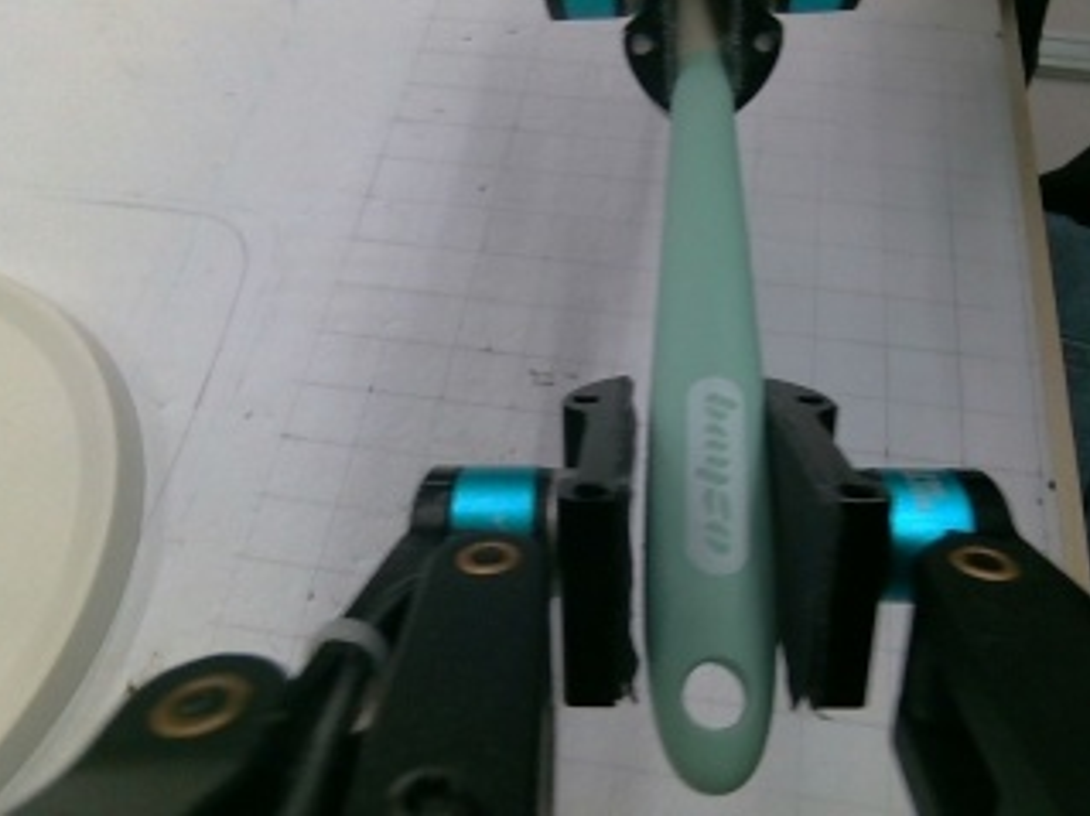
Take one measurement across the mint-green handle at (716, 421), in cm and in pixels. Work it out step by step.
Physical size ≈ 1.5 cm
Endpoints: (650, 421), (760, 421)
Apparent size = 760 − 650 = 110 px
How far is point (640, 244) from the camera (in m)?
0.27
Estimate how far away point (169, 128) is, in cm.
29.2
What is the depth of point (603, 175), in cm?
27.8
